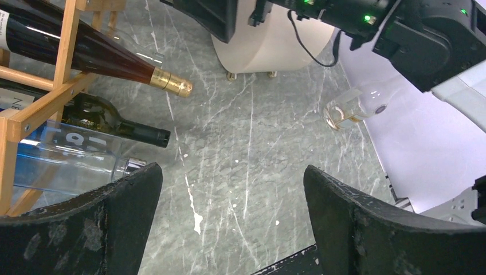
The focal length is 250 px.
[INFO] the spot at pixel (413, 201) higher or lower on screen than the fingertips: Lower
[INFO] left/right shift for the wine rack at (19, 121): Left by 17.1 centimeters
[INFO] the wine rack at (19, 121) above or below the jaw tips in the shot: Above
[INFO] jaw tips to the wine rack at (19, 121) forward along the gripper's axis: 5.1 centimeters
